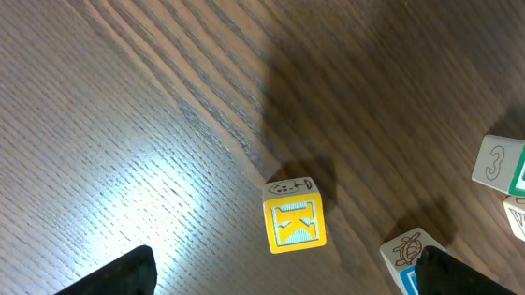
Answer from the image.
Sweeping your eyes across the image from left to right, which do you reach first, the white cube at (401, 250) or the wooden cube at (293, 206)?
the wooden cube
To set a cup at the far right of the pair in the image, next to which object should it go, the wooden cube at (293, 206) or the white cube at (401, 250)?
the white cube
